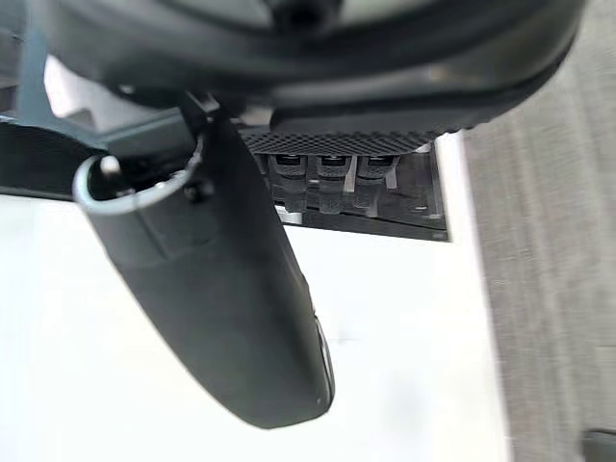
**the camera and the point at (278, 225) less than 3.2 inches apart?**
Yes

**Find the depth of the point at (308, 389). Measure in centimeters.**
7.4 centimeters

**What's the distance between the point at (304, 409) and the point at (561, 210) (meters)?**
0.620 meters

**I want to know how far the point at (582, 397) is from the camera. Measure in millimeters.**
470 millimeters

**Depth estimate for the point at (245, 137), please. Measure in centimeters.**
6.6 centimeters

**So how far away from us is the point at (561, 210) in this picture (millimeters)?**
507 millimeters

